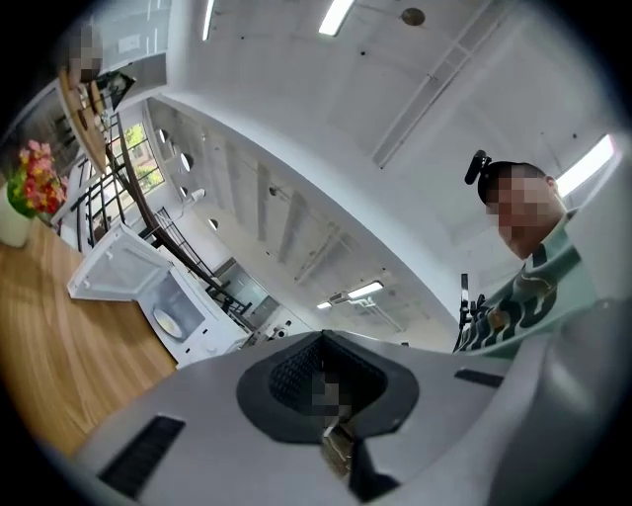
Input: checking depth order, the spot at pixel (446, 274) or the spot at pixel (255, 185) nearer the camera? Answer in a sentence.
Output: That would be the spot at pixel (446, 274).
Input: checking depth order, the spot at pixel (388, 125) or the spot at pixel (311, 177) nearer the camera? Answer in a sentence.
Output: That would be the spot at pixel (311, 177).
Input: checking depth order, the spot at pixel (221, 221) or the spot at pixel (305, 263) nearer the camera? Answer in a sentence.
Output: That would be the spot at pixel (305, 263).
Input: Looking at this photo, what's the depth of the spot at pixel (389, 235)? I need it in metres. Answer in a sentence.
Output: I'd estimate 1.28 metres.
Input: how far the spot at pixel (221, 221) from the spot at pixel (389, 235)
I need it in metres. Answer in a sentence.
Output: My estimate is 7.23 metres.
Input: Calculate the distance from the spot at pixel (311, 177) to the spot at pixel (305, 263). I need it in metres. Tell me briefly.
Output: Roughly 3.93 metres.
